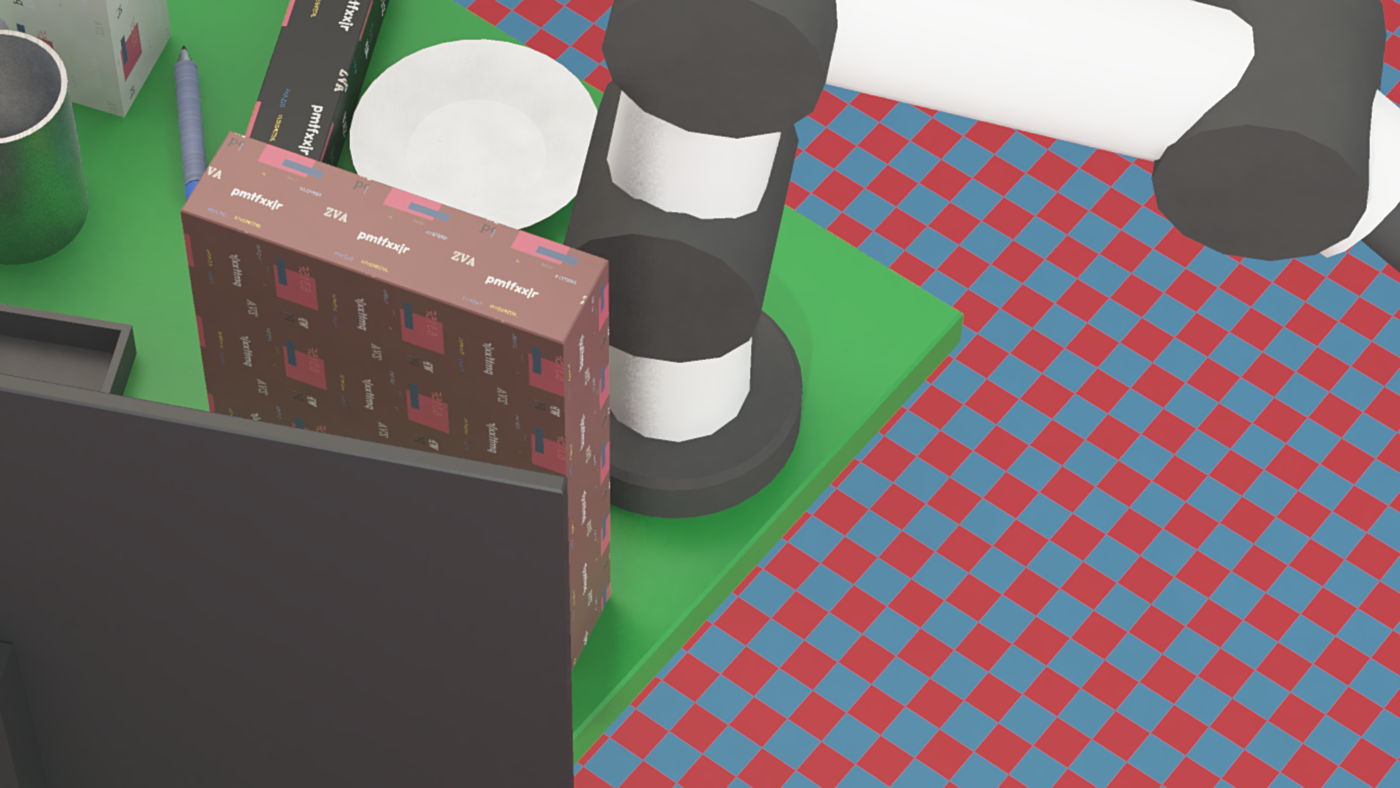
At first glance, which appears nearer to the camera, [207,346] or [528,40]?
[207,346]

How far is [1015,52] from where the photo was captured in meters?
1.909

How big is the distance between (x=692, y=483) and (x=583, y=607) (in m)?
0.099

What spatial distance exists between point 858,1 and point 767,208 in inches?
6.91

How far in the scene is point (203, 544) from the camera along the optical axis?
1.683 meters

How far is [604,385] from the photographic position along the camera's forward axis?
6.452 ft

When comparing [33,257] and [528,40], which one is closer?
[33,257]

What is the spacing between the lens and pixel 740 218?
6.566 feet

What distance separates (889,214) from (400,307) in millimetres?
1526

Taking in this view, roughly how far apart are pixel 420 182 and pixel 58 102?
217 millimetres

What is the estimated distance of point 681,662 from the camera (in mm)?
3134

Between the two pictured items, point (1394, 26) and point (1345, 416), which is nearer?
point (1345, 416)

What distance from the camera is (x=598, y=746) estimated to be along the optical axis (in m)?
3.090

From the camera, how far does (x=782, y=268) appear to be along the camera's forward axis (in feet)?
7.405

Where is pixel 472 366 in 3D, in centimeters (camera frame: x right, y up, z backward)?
(-10.7, 1.3, -191.0)

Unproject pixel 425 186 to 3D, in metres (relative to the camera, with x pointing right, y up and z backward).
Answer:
(-0.154, 0.117, -2.281)

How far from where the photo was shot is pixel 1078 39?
1920 millimetres
